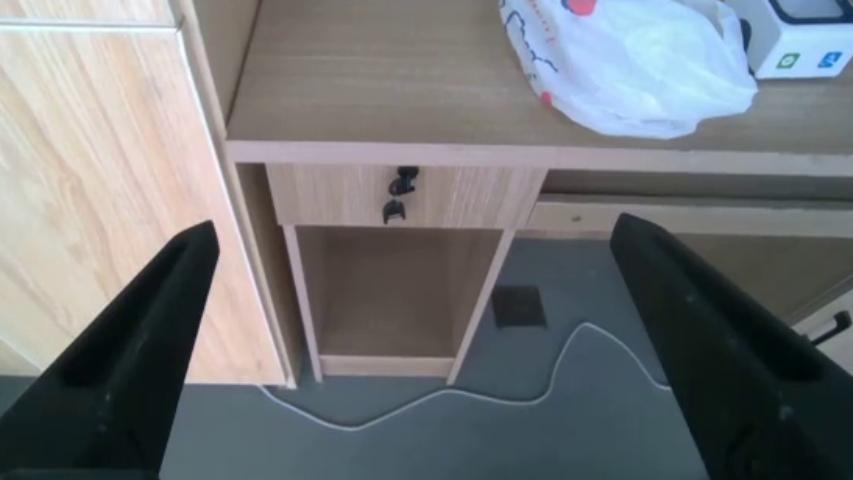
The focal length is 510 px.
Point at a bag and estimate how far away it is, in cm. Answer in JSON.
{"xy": [626, 42], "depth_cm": 43.1}
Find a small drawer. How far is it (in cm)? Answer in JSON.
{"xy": [328, 194], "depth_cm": 55.2}
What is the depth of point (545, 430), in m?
1.014
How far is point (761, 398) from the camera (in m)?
0.079
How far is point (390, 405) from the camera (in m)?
1.039
